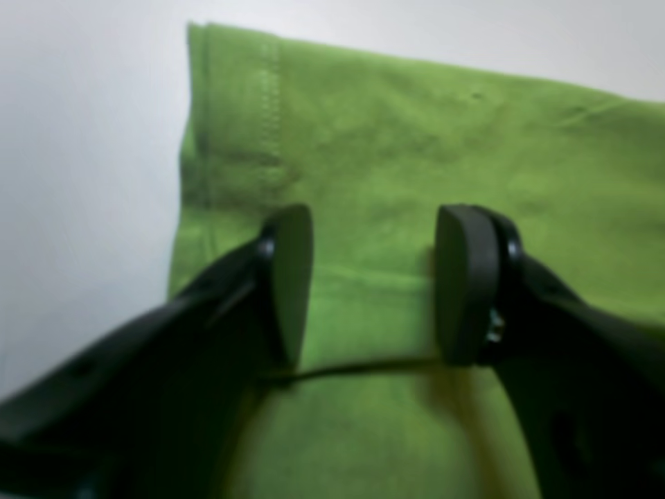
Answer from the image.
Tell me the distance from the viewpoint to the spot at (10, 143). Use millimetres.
Its depth is about 134 mm.
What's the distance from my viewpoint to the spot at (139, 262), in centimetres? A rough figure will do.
The spot at (139, 262) sits about 13 cm away.
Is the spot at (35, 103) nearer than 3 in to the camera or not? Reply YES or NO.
NO
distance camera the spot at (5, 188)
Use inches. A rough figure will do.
About 5 in from the camera.
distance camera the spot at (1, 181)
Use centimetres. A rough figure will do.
Looks like 13 cm.
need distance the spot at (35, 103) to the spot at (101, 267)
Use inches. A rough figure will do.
2 in
